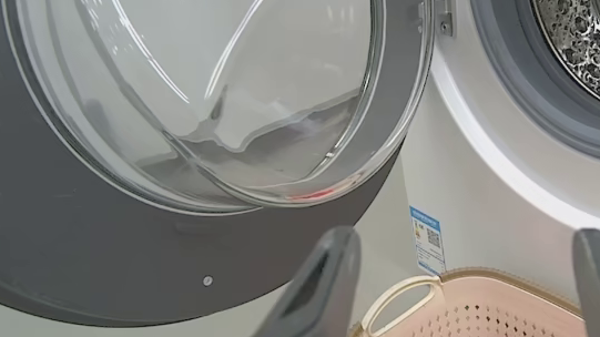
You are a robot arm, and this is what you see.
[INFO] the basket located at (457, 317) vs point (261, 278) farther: The basket located at (457, 317).
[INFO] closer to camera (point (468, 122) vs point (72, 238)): Point (72, 238).
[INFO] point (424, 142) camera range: 61 centimeters.
